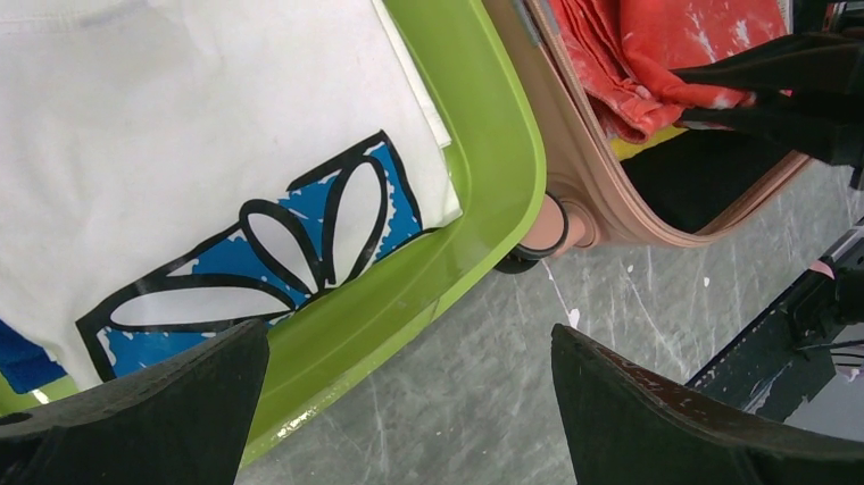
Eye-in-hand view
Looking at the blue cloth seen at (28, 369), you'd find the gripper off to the right in this shot.
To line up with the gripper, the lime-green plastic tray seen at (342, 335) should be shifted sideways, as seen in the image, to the right.
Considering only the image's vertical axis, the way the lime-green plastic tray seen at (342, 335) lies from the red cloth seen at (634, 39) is down.
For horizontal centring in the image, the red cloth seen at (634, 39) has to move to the left.
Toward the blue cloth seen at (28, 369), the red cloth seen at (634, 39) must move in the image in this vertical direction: down.
